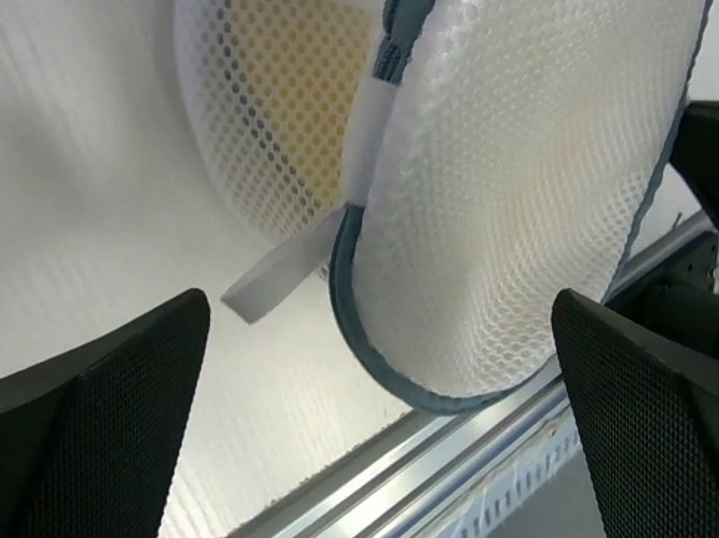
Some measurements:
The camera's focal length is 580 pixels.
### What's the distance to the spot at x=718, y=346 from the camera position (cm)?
38.5 centimetres

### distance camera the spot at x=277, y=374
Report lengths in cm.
26.1 centimetres

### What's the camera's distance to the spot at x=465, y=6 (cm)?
10.8 centimetres

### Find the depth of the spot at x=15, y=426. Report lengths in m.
0.077 metres

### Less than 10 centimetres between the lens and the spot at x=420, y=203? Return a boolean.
False

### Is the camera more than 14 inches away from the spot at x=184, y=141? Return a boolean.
False

